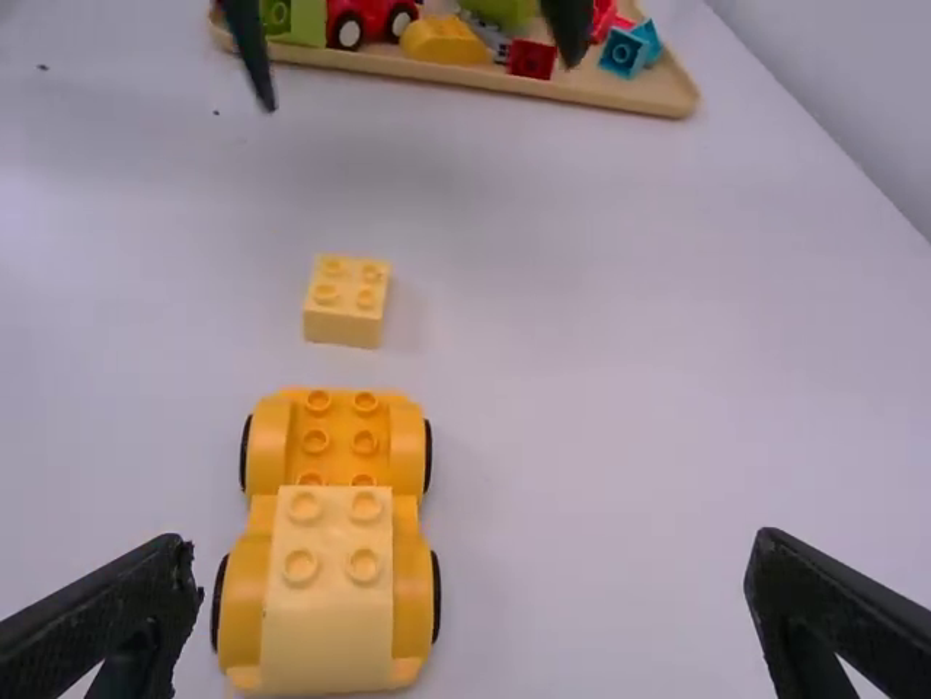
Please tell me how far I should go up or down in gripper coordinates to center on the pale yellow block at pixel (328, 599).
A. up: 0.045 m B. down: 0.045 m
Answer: B. down: 0.045 m
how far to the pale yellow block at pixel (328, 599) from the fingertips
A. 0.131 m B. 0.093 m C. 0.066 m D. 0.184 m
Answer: C. 0.066 m
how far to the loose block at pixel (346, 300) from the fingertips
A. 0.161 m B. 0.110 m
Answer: A. 0.161 m
